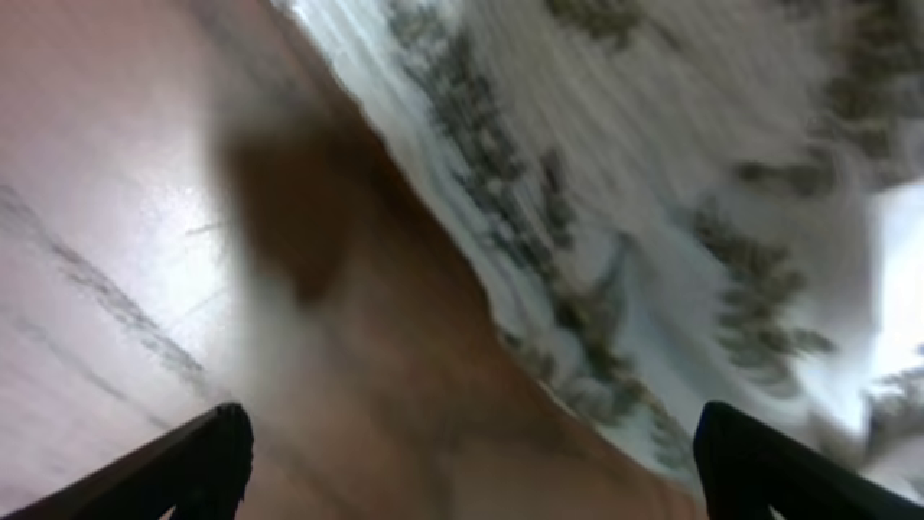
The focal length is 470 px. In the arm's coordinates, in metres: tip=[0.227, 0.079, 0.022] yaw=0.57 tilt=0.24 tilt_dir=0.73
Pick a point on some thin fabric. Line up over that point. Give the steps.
Thin fabric: pixel (656, 149)
Where the gripper would land: (428, 329)
Offset right in the image: about 0.045 m
Offset up in the image: about 0.052 m
Image right, in the arm's axes = (cos(yaw), sin(yaw)) = (cos(0.57), sin(0.57)) = (0.842, 0.540)
Image up, in the arm's axes = (-sin(yaw), cos(yaw)) = (-0.540, 0.842)
Move = offset right * image right + offset up * image up = 0.045 * (0.842, 0.540) + 0.052 * (-0.540, 0.842) = (0.010, 0.068) m
New position = tip + move = (0.227, 0.079) + (0.010, 0.068) = (0.237, 0.147) m
Length of the move = sqrt(0.010^2 + 0.068^2) = 0.069 m
Lined up before the move (within 0.02 m)? 0.069 >= 0.02, so no
